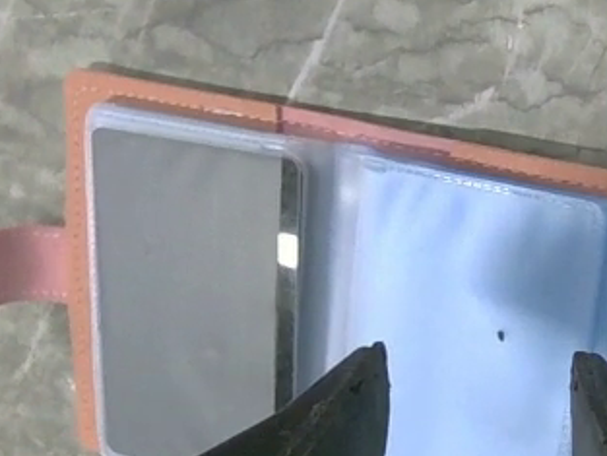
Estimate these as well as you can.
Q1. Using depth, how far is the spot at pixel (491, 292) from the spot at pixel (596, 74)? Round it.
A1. Looks like 5 centimetres.

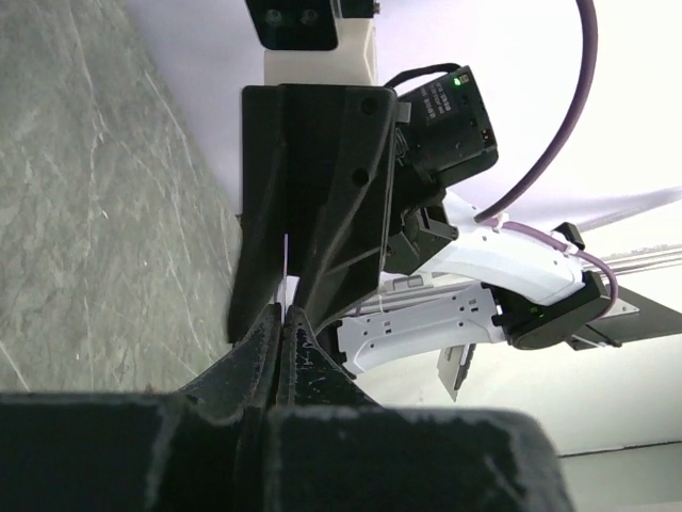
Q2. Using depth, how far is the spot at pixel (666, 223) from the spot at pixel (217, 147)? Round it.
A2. Looks like 77 centimetres.

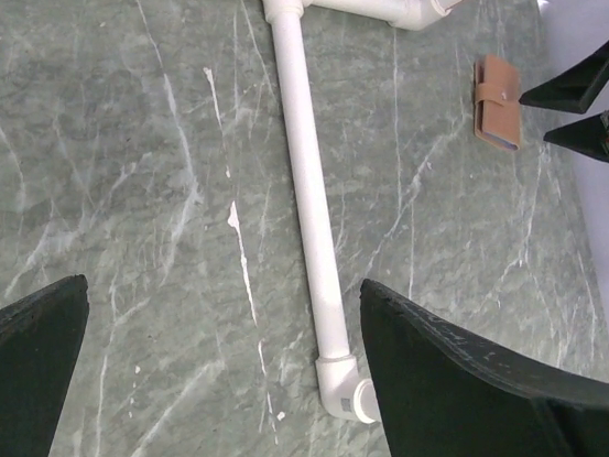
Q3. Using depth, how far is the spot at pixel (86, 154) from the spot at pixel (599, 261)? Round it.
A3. Looks like 76 centimetres.

